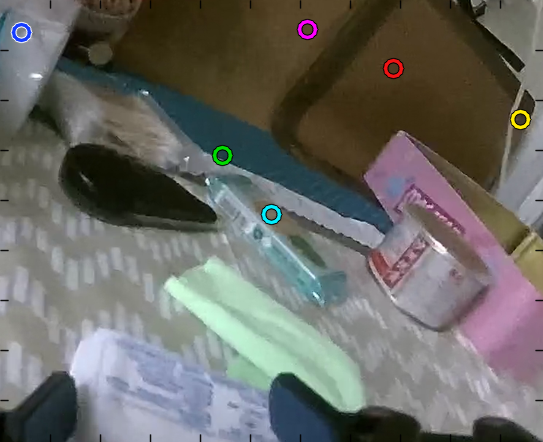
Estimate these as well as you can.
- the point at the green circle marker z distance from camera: 16.3 inches.
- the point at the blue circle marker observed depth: 8.7 inches.
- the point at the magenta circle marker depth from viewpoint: 23.2 inches.
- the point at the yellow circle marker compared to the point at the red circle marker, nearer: The point at the red circle marker.
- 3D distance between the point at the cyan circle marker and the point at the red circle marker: 15.2 inches.
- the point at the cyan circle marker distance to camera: 13.0 inches.
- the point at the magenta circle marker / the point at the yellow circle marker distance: 14.8 inches.
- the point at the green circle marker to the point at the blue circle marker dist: 8.3 inches.
